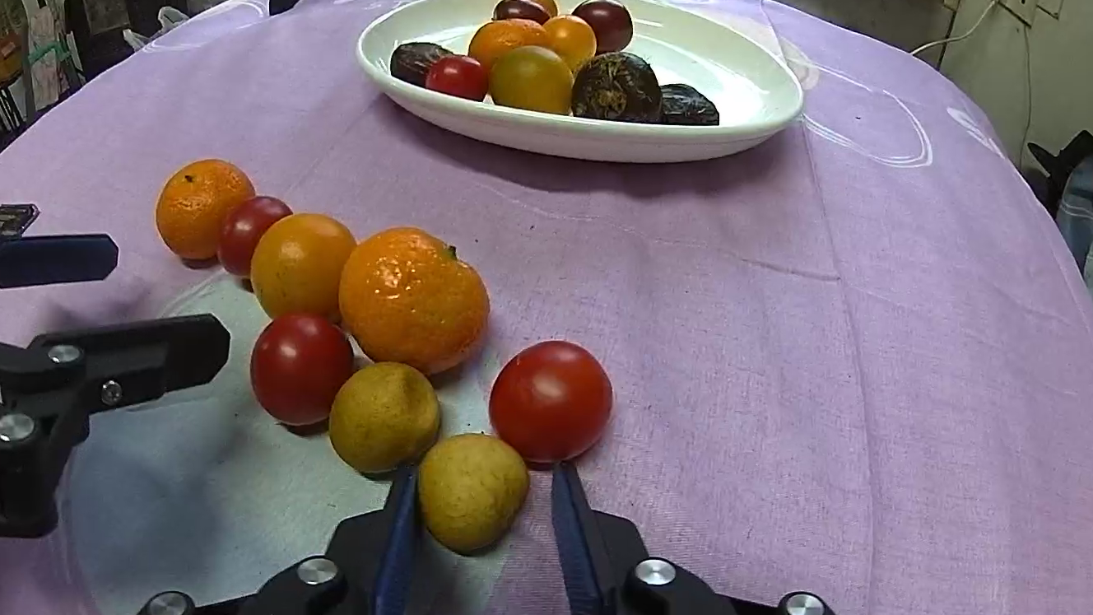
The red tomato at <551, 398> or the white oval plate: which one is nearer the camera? The red tomato.
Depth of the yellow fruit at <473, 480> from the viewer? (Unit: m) 0.107 m.
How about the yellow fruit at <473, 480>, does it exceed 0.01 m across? Yes.
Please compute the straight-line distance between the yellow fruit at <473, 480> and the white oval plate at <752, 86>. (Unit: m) 0.284 m.
